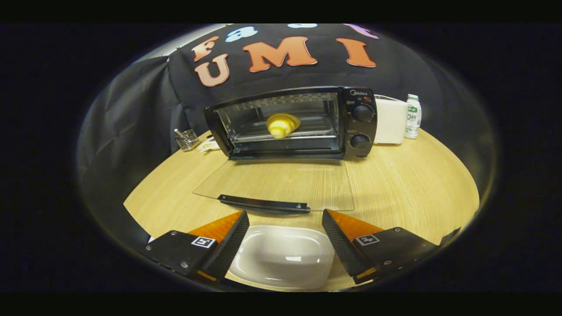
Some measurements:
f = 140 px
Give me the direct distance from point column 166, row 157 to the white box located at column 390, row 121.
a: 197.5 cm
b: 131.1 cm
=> b
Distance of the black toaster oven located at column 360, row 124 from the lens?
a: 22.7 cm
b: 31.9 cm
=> a
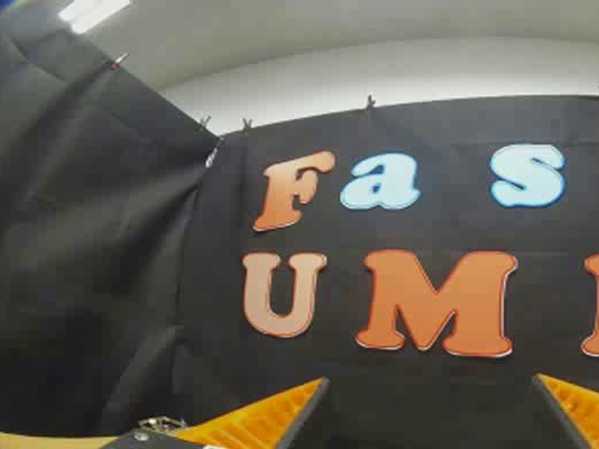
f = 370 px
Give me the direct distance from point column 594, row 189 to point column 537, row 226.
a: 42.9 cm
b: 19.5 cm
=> b
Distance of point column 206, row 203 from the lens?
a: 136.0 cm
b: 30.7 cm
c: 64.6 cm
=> a
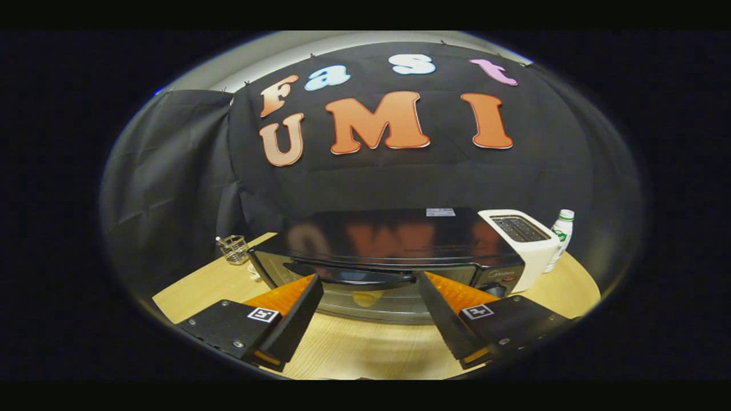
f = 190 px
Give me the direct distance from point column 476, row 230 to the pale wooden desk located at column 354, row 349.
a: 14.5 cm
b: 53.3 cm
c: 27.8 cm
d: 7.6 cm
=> c
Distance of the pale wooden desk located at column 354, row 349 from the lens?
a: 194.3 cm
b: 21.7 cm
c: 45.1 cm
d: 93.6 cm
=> b
